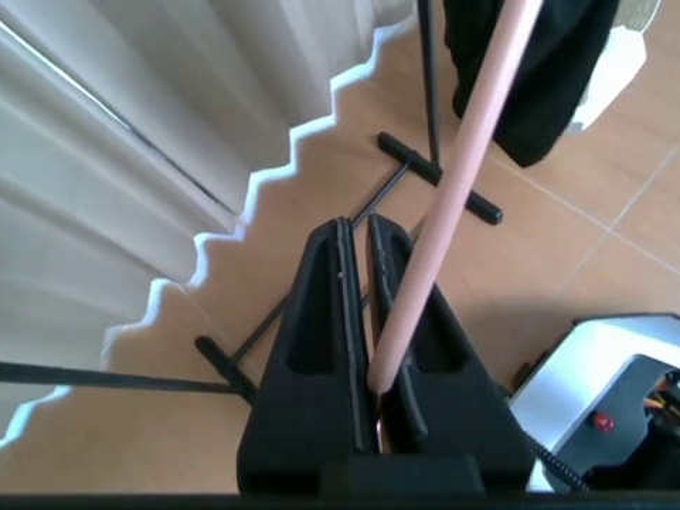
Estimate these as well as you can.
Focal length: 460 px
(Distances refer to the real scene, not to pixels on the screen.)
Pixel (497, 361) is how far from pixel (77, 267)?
1006 millimetres

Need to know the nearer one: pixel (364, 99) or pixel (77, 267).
Pixel (77, 267)

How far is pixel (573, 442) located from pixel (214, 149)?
965 millimetres

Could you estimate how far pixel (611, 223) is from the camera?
1149 millimetres

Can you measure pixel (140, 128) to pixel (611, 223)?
1106 millimetres

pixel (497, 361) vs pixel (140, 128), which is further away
Pixel (497, 361)

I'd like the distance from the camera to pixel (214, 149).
1098 millimetres

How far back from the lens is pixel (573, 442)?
829 millimetres

